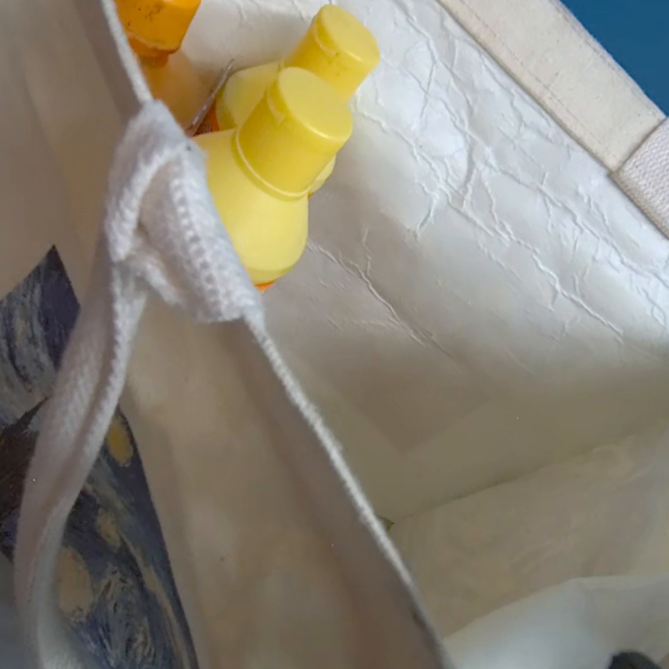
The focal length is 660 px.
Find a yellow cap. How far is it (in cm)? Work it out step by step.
Location: (292, 136)
Opposite edges: (256, 182), (328, 85)
Size in the image = √((328 − 256)² + (182 − 85)²) = 121 px
Real size ≈ 3.6 cm
Distance = focal length × real size / size in the image = 660 × 3.6 / 121 = 19.6 cm
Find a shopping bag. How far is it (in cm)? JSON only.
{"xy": [477, 330], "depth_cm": 33.0}
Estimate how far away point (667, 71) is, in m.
0.620
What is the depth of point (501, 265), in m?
0.307
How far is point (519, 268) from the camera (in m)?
0.305
